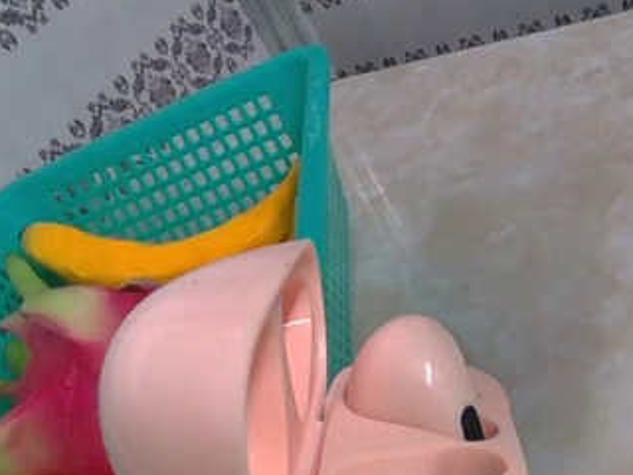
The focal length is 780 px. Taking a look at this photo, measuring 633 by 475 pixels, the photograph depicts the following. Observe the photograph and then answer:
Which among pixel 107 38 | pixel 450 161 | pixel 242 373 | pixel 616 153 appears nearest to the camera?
pixel 242 373

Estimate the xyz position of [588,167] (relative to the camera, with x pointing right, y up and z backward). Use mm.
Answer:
(155, 40, -432)

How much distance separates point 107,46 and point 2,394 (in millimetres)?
316

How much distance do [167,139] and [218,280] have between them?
0.46m

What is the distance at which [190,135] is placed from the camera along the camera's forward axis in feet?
1.69

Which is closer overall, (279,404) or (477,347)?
(279,404)

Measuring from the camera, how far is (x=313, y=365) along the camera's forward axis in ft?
0.29

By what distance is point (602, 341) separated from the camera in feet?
1.09

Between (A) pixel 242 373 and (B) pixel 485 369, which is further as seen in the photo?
(B) pixel 485 369

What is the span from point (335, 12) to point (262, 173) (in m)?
0.31

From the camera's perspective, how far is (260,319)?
6.6 centimetres

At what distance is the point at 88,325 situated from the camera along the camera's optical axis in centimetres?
34.0

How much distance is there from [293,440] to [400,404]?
0.042 ft

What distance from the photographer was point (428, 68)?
64.0cm

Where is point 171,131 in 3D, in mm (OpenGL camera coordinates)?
(-91, 67, -516)

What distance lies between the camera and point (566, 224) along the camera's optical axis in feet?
1.33

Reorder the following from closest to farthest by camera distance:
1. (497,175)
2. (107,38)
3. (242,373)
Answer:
(242,373) < (497,175) < (107,38)

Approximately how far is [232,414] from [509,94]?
51.8cm

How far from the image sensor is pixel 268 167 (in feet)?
1.69

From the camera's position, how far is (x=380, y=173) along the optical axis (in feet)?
1.78

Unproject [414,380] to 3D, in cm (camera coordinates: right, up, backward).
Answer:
(1.0, -1.5, -8.0)

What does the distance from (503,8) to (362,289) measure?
1.179ft

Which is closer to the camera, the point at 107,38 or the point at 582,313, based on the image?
the point at 582,313
